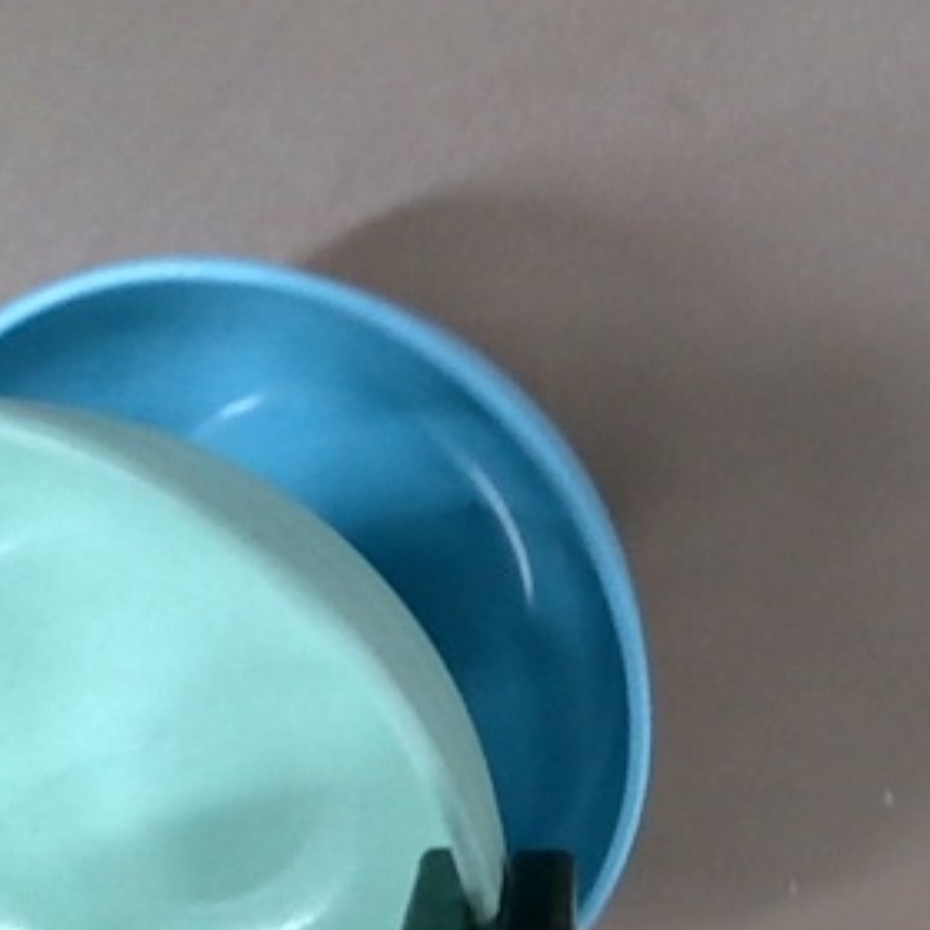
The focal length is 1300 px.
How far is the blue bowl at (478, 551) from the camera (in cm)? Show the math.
True size ≈ 11.0 cm
Opposite edges: (80, 277), (651, 737)
Apparent size = sqrt((651 - 80)^2 + (737 - 277)^2) = 733 px
Distance = focal length * true size / apparent size = 1300 * 11.0 / 733 = 19.5 cm
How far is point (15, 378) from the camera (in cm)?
20.2
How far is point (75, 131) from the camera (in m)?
0.228
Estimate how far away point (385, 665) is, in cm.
13.8
